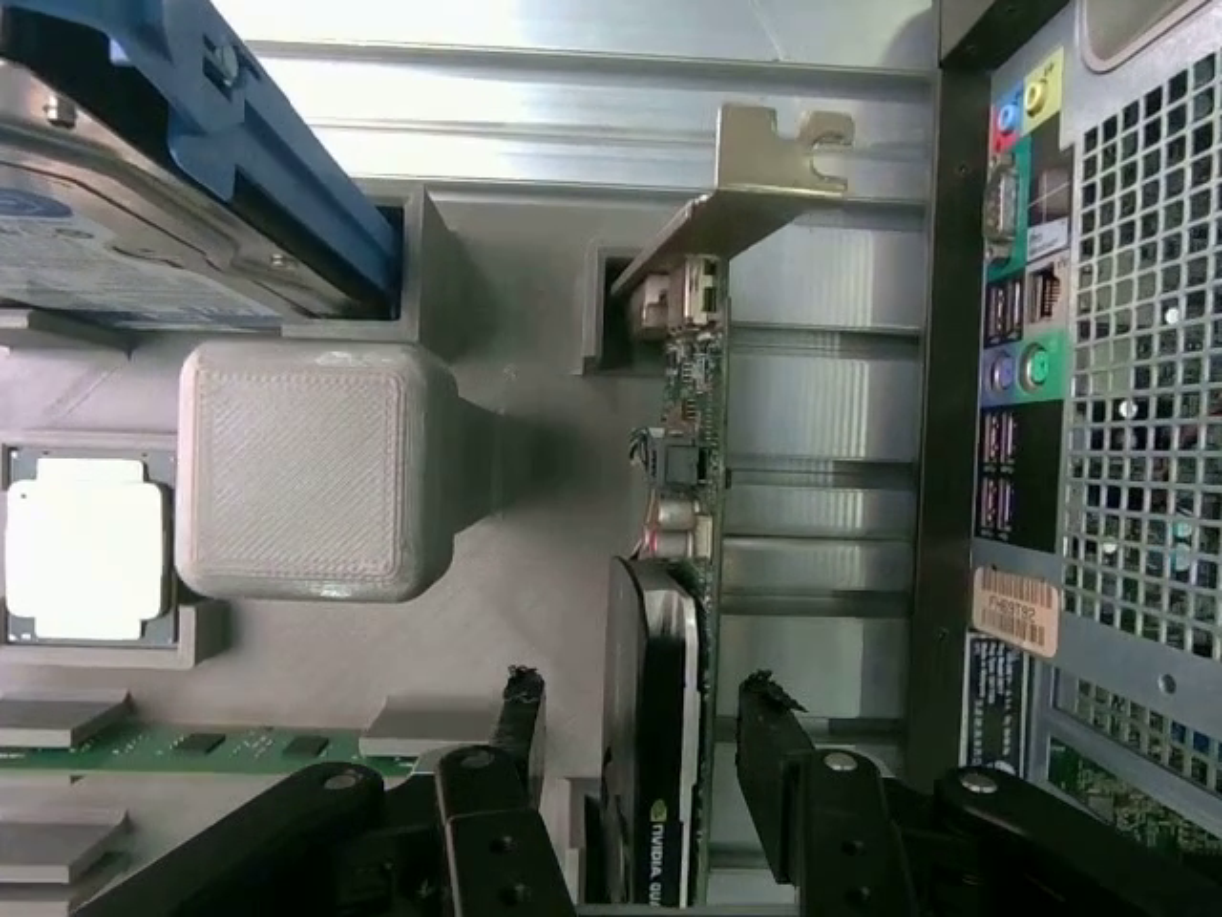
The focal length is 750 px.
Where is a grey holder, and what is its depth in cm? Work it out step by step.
Position in the image: (304, 470)
Opposite edges: (321, 341), (321, 600)
Span in the image = 600 - 341 = 259 px
Real span ≈ 2.8 cm
Distance = focal length * real span / span in the image = 750 * 2.8 / 259 = 8.1 cm
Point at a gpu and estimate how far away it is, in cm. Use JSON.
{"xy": [684, 478], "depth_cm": 15.3}
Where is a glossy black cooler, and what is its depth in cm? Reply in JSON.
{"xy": [650, 765], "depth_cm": 14.8}
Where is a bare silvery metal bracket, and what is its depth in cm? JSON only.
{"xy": [764, 163], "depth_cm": 10.2}
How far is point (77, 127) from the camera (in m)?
0.082
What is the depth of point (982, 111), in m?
0.210
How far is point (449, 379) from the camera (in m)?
0.090
